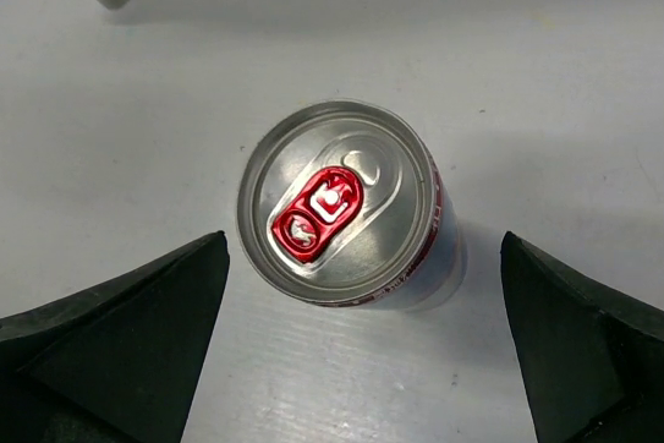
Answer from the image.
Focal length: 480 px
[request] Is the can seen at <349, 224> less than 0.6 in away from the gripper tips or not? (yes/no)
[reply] no
